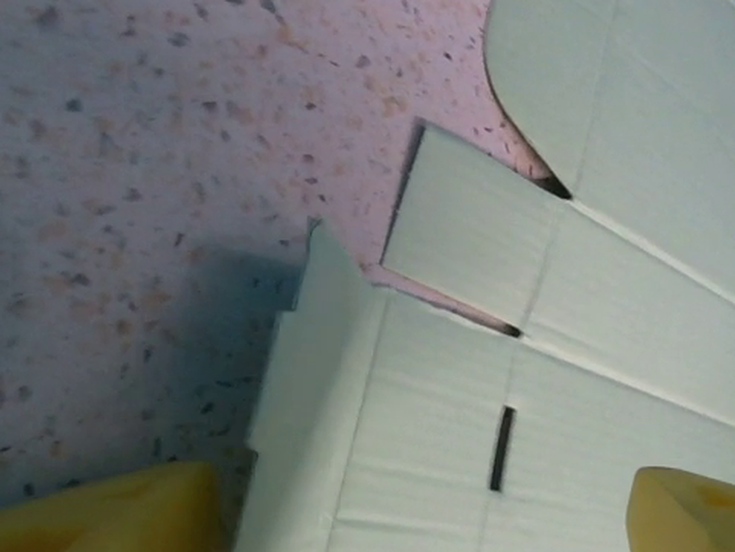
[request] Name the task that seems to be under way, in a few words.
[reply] Possibly folding a cardboard box
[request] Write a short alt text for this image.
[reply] Unfolded pale cardboard on a speckled surface
[request] Checking: how far is the point at (200,6) from the point at (602,19), in m?
[reply] 0.129 m
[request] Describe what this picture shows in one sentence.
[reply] A pale, partly unfolded piece of cardboard with flaps, creases and a narrow slot lies on a speckled surface, with two yellow gripper fingertips at the bottom edge.
